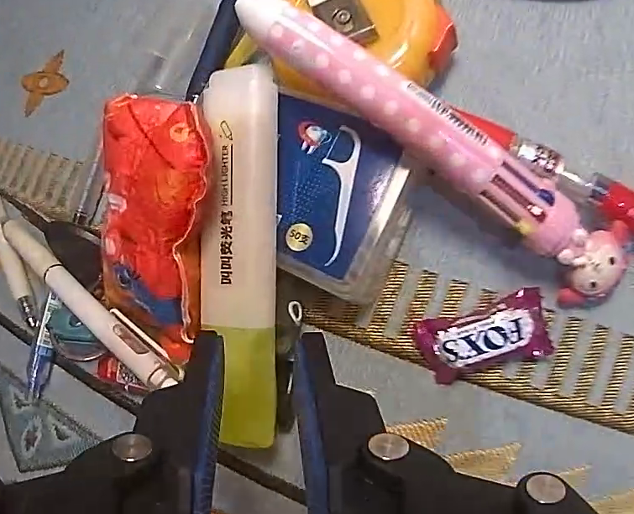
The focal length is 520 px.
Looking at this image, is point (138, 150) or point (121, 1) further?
point (121, 1)

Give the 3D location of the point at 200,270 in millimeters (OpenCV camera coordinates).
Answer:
(-35, 4, 152)

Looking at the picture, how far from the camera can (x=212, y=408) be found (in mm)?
97

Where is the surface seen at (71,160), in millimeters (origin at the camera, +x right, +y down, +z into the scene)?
(-119, -46, 230)

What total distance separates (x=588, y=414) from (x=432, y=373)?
0.056 metres

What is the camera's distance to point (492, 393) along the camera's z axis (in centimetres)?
15.9

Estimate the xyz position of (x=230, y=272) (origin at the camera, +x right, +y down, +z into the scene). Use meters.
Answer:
(-0.025, 0.005, 0.148)

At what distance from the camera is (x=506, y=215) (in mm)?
142

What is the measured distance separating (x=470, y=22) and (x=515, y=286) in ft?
0.349

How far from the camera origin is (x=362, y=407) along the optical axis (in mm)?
98

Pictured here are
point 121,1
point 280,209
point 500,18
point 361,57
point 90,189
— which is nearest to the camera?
point 361,57

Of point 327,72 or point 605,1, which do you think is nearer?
point 327,72

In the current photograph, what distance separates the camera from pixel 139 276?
15.3 centimetres

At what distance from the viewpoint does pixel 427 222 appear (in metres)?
0.177

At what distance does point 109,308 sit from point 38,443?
3.42 inches

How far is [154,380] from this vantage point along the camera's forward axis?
15.8 cm

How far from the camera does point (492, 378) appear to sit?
159 mm

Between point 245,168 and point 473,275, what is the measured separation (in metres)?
0.083

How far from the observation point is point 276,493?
17.0 cm

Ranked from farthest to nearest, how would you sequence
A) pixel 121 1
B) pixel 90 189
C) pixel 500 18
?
pixel 121 1
pixel 90 189
pixel 500 18

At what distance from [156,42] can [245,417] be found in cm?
18.5

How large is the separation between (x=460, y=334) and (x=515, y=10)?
132mm

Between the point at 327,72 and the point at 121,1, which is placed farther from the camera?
the point at 121,1
